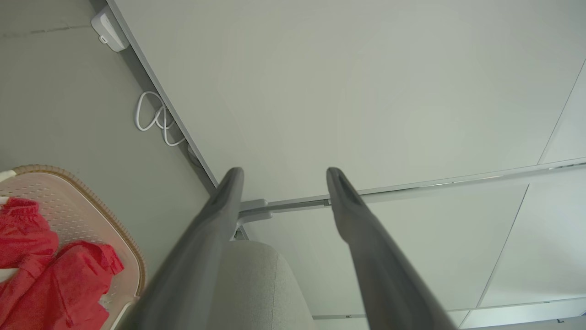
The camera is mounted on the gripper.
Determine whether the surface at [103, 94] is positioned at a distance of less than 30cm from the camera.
No.
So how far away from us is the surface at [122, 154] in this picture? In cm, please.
59.1
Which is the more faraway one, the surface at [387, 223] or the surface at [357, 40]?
surface at [387, 223]
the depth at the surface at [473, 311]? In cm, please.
136.5
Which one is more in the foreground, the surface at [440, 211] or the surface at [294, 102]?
surface at [294, 102]
